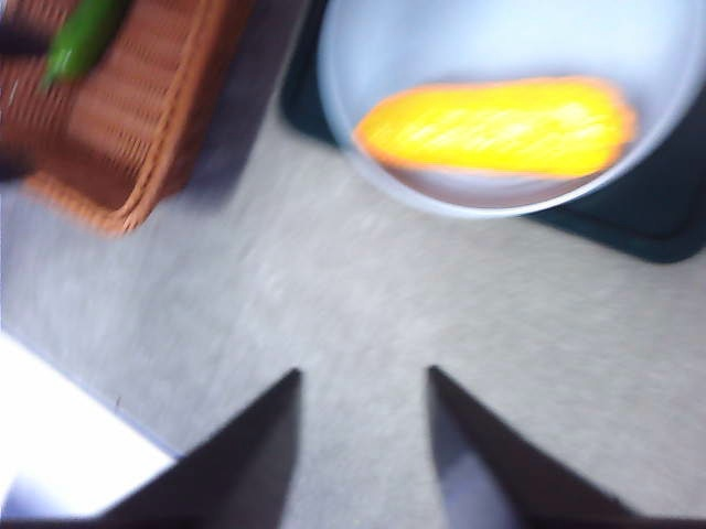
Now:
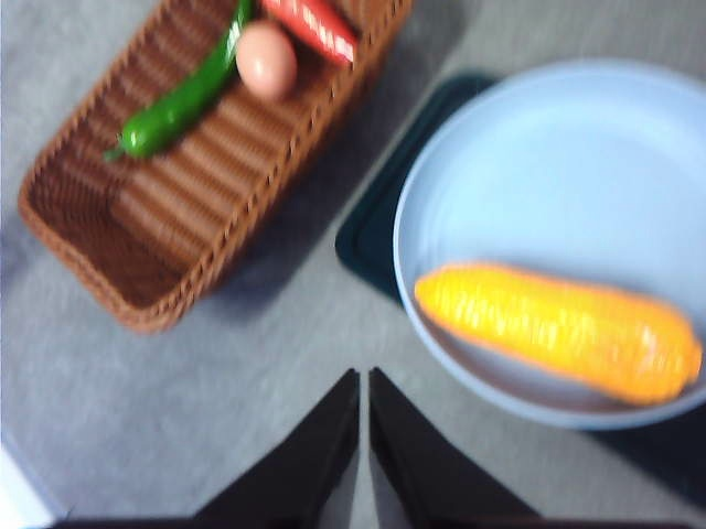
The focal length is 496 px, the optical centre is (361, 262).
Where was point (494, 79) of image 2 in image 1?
out of view
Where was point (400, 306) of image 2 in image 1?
[355, 155]
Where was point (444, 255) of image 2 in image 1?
[384, 92]
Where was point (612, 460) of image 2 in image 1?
[566, 243]
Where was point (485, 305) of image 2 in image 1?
[422, 127]
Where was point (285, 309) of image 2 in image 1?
[251, 185]
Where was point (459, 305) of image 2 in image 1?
[399, 134]
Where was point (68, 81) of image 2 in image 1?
out of view
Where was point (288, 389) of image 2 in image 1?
[272, 256]
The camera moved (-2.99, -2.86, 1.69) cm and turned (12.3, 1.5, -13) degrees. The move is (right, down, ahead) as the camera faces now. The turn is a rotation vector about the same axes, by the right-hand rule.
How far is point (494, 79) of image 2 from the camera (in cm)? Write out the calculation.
In image 1: out of view, so can't triangulate
Depth by eye ~ 34.7 cm
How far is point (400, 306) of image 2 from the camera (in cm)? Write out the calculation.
In image 1: (355, 155)
Lens distortion: small
Corrected for the turn = (355, 155) rotated by (-12.3, -1.5, 13) degrees = (354, 262)
Parallax in x = 354 - 400 = -46 px
Pixels from centre = 354 - 361 = -7 px
Depth = (focal length * move right - pixels from centre * move ahead) / parallax = (496 * (-2.99) - (-7) * 1.69) / (-46) = (-1483.04 - (-11.83)) / (-46) = -1471.21 / (-46) = 32.0 cm
